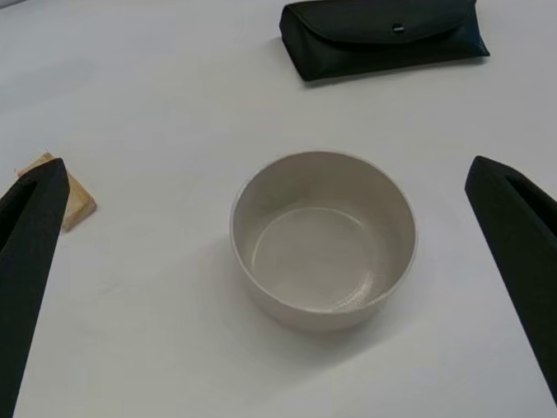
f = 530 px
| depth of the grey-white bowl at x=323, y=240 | 38.0 cm |
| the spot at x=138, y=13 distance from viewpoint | 50.7 cm |
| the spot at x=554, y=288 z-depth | 9.5 cm |
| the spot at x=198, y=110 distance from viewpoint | 44.4 cm |
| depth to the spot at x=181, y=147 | 42.4 cm |
